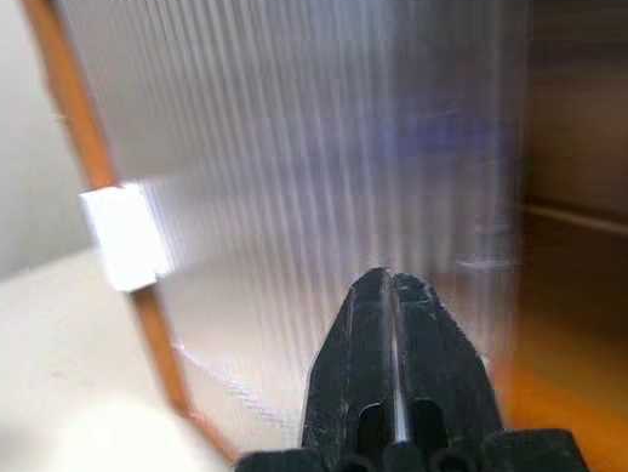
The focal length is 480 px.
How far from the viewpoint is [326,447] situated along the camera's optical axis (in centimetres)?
6.6

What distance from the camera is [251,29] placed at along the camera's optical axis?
139 millimetres

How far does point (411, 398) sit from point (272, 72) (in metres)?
0.102

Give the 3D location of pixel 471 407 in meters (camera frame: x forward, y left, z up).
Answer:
(0.068, -0.023, -0.025)

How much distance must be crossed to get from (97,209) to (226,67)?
114 millimetres

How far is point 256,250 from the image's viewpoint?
0.582ft

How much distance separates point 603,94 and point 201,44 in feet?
0.387

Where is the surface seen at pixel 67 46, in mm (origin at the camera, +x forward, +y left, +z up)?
(228, 115, 89)

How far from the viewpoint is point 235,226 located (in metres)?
0.181

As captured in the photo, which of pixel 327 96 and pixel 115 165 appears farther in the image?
pixel 115 165

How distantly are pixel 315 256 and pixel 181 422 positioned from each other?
0.762 feet

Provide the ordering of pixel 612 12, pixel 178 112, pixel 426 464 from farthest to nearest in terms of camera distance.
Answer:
pixel 178 112 → pixel 612 12 → pixel 426 464

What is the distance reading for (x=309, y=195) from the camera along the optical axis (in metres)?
0.148

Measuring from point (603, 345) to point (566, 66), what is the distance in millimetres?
61

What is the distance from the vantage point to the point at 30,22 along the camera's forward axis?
243 mm

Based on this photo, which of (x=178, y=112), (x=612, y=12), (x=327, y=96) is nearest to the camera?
(x=612, y=12)

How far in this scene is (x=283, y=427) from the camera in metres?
0.205

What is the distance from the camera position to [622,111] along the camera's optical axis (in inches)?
3.74

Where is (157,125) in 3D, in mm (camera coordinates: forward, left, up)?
(192, 62, 44)

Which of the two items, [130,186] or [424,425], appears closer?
[424,425]

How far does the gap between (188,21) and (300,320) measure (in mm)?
108

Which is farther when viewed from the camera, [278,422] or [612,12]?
[278,422]

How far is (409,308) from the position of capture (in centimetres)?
9.1
